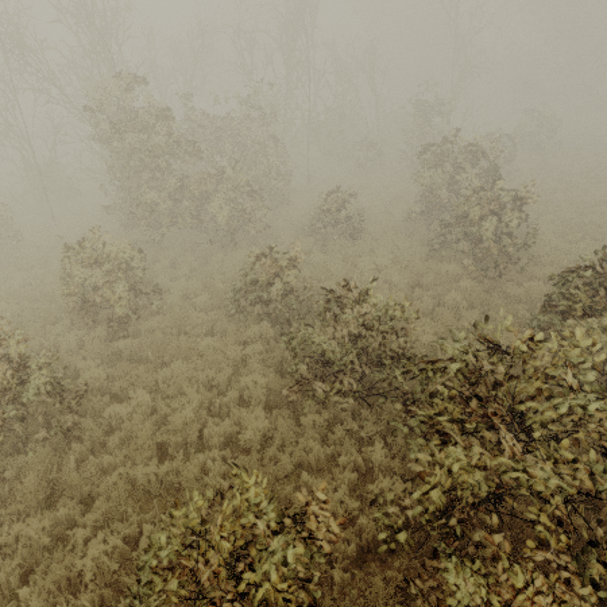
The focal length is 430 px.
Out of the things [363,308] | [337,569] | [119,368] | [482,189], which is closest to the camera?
[337,569]

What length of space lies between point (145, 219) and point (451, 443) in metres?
13.3

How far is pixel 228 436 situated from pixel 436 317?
238 inches

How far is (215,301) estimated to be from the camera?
461 inches

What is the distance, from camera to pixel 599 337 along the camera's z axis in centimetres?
728

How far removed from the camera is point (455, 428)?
5.13 meters

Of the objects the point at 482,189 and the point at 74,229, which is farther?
the point at 74,229

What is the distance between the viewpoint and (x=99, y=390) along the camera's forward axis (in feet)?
29.3

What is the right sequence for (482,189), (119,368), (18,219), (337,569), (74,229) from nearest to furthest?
(337,569), (119,368), (482,189), (74,229), (18,219)

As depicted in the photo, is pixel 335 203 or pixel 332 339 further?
pixel 335 203

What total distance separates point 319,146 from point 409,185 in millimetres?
8750

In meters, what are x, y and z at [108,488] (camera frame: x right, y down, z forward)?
(-3.09, 2.88, 6.87)

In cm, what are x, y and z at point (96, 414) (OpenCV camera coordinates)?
(-399, 211, 824)

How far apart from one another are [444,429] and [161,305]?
8.97 m

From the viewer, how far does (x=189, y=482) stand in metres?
6.58

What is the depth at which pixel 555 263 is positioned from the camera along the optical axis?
13716 mm

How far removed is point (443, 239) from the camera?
1541cm

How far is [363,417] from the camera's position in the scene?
26.4ft

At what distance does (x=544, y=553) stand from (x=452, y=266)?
9.07 meters

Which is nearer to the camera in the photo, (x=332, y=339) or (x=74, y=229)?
(x=332, y=339)

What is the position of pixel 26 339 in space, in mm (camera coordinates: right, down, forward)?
(-5092, 639, 7660)

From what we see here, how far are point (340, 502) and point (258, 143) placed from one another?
1620 centimetres
